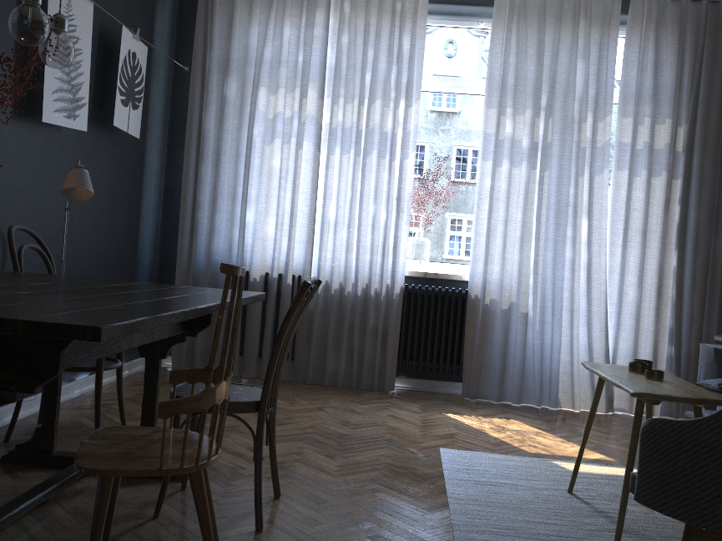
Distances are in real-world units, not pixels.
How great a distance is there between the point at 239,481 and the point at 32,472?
77 cm

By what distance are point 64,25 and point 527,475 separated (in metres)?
2.54

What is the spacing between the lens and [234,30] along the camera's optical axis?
515cm

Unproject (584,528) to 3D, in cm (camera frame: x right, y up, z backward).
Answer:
(79, -91, -263)

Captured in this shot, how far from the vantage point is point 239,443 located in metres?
3.40

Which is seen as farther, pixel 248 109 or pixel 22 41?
pixel 248 109

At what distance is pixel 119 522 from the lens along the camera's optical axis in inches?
92.0

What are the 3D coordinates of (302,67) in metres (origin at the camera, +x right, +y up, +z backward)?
(-0.40, 1.40, -5.07)

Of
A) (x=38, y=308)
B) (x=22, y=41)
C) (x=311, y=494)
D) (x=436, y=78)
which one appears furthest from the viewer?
(x=436, y=78)

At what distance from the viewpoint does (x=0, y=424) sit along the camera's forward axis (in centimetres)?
334

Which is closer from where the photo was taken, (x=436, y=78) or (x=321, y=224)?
(x=321, y=224)

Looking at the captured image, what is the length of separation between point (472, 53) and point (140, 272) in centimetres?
284

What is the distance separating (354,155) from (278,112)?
620 millimetres

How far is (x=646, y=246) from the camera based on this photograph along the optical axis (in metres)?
4.91

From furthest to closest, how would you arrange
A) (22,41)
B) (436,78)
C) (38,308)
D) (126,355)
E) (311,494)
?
(436,78) → (126,355) → (311,494) → (22,41) → (38,308)

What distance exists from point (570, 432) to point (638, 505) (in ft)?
4.18

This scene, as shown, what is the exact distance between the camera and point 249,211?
516cm

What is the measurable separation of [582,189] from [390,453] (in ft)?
7.94

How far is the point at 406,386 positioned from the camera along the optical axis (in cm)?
522

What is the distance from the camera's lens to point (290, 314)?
2378 millimetres

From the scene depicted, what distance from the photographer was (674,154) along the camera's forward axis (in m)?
4.89

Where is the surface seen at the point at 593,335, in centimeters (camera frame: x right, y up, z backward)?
(153, -43, -490)
